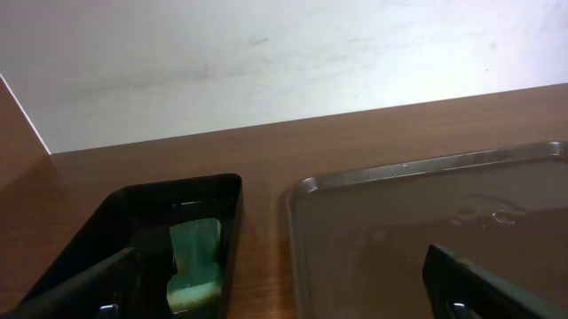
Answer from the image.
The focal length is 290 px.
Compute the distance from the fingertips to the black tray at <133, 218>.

About 0.37 m

